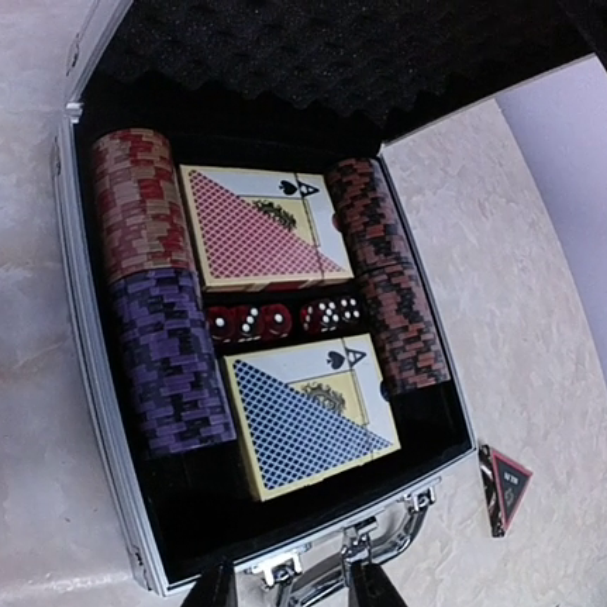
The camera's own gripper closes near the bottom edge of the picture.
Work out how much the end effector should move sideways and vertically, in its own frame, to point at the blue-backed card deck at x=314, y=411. right: 13 millimeters and down: 45 millimeters
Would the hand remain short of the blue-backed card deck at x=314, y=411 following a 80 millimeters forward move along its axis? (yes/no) yes
